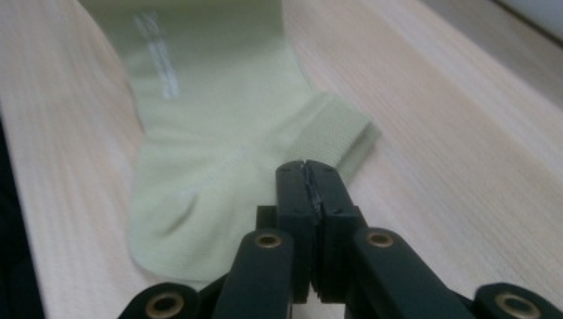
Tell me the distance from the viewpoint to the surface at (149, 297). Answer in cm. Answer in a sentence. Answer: From where the picture was taken, the surface at (149, 297) is about 5.5 cm away.
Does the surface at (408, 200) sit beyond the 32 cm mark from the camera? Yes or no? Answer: No
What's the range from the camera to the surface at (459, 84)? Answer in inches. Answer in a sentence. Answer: The surface at (459, 84) has a depth from the camera of 6.1 in.
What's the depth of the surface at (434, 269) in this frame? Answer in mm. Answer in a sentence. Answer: Seen from the camera, the surface at (434, 269) lies at a depth of 116 mm.
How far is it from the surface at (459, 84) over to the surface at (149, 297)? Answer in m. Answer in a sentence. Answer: Between the surface at (459, 84) and the surface at (149, 297), the distance is 0.158 m.
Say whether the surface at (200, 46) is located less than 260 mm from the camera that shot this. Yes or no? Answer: Yes
